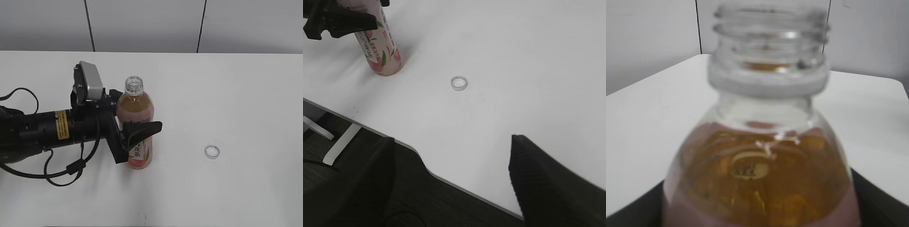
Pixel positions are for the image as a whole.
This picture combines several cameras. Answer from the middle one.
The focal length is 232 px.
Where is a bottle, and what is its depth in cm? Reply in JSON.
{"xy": [374, 42], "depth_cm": 39.3}
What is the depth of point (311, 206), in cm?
6.4
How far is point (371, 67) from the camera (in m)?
0.450
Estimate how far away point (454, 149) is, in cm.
36.7
